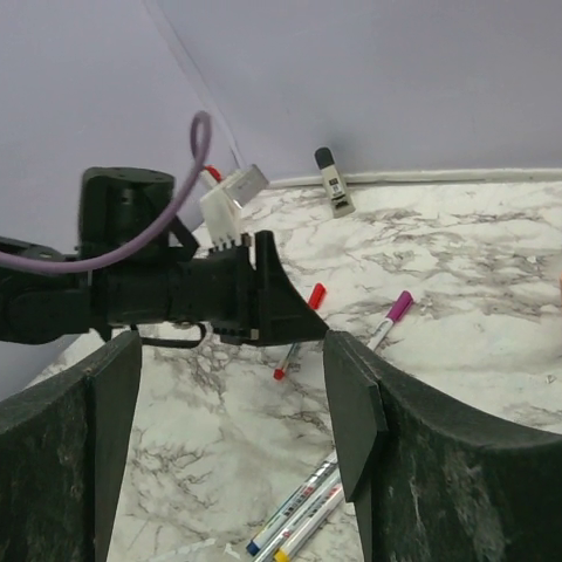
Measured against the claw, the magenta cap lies right.
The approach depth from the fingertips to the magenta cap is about 8.2 inches.
